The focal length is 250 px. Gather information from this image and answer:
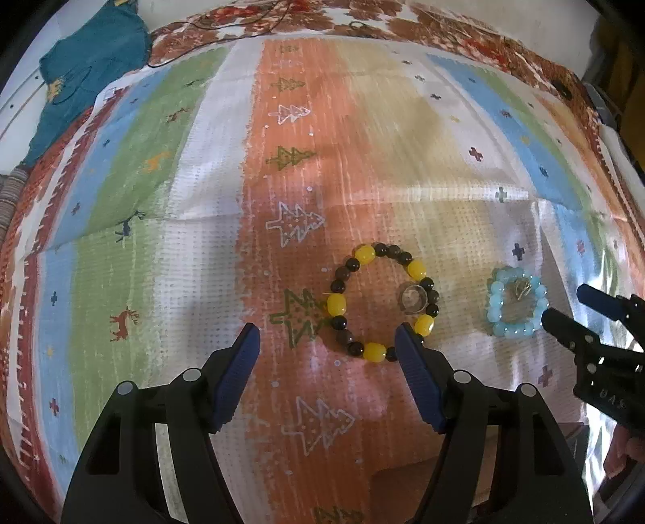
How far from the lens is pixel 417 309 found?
0.157 meters

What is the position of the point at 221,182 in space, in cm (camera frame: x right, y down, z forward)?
(-8.6, -6.8, 18.3)

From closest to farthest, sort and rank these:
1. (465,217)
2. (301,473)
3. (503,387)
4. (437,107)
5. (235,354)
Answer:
1. (235,354)
2. (301,473)
3. (503,387)
4. (465,217)
5. (437,107)

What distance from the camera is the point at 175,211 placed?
0.169m

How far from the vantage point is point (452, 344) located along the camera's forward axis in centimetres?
14.9

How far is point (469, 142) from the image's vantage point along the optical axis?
0.713ft

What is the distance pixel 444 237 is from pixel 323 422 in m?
0.156

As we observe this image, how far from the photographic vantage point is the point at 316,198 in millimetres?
183

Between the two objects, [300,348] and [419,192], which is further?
[419,192]

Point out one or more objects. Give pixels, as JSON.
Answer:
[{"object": "brown-and-red floral bedspread", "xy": [463, 36]}]

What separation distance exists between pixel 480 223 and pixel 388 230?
86 millimetres

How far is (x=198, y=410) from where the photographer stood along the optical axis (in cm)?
6.0

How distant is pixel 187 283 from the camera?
151mm

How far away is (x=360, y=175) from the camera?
191 mm

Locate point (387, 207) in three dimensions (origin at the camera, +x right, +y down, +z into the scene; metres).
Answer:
(0.046, -0.045, 0.183)

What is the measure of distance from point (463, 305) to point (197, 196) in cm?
22.2

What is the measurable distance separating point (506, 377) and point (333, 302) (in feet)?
0.482

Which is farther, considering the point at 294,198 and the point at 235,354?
the point at 294,198
